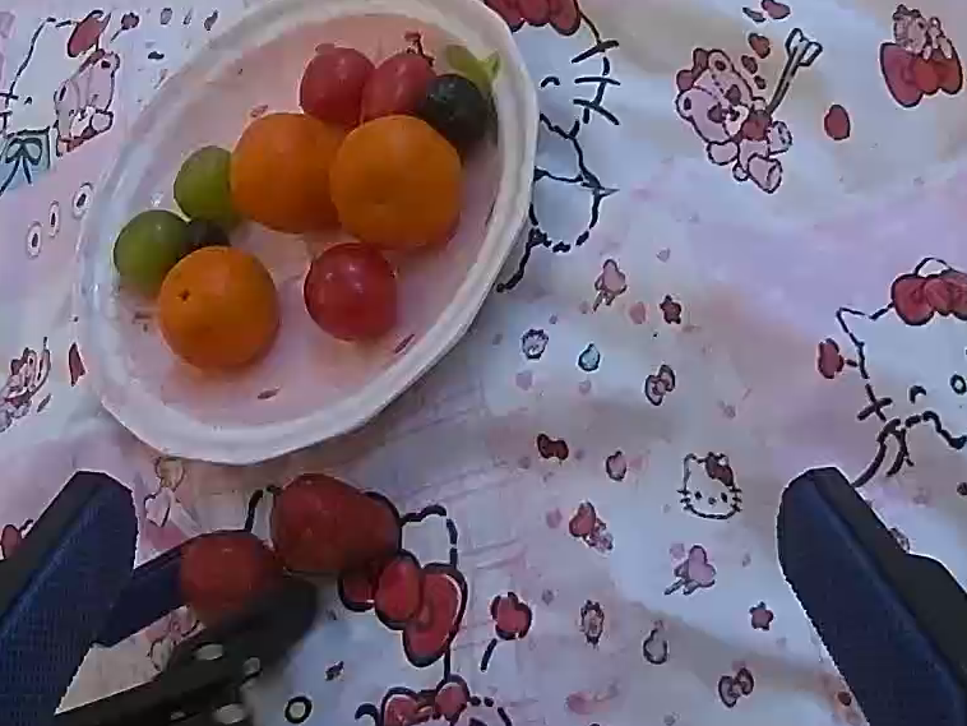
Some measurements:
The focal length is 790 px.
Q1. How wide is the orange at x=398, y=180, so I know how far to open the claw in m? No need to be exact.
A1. 0.04 metres

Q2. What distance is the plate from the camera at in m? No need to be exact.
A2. 0.26 metres

